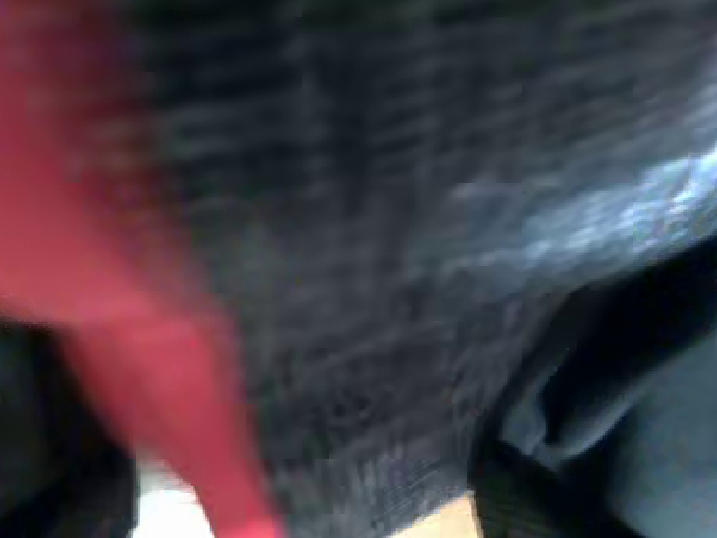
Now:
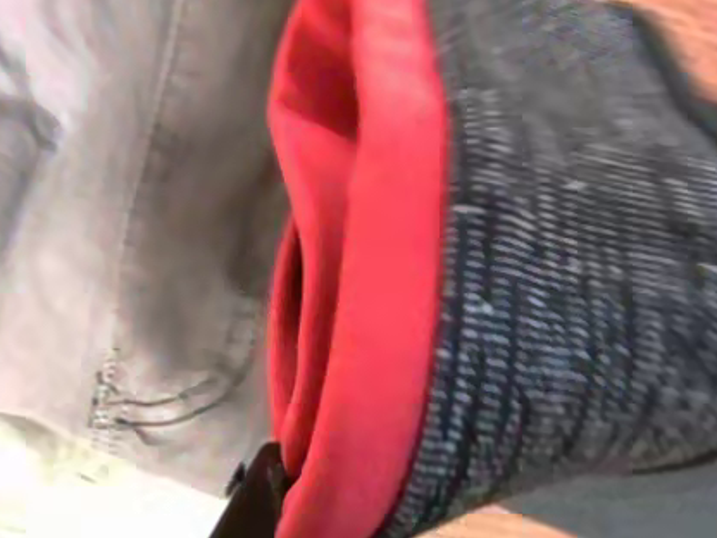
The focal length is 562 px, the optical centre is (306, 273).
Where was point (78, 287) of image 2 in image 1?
out of view
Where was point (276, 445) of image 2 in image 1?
on the gripper
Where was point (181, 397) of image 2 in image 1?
out of view
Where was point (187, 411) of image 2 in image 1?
out of view
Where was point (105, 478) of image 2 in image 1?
out of view
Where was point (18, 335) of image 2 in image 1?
out of view
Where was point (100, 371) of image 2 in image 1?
out of view
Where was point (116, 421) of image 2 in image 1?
out of view
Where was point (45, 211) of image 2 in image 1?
out of view
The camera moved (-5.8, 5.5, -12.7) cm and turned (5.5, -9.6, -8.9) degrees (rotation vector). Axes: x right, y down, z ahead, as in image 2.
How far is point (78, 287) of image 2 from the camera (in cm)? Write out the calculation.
In image 1: out of view, so can't triangulate
Depth by eye: about 16.2 cm
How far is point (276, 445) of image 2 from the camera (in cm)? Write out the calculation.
In image 1: it moves with the camera, so can't triangulate
Depth by eye: about 9.0 cm
